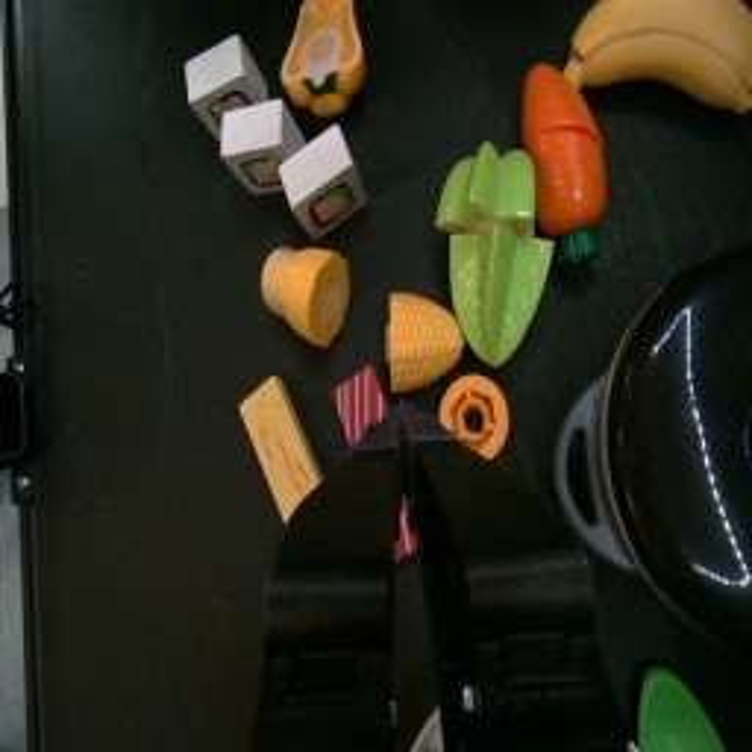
After rotating the frame by 180°, which direction from the carrot at <559, 142>, left or right, would you look to find the yellow block at <283, 447>?
right
To line the yellow block at <283, 447> up vertically with the banana at <662, 42> in the picture, must the yellow block at <283, 447> slide to the right?
yes
For a person standing where the camera is and facing the same way, which hand, right or left, is farther from the black pot at <682, 412>?
left
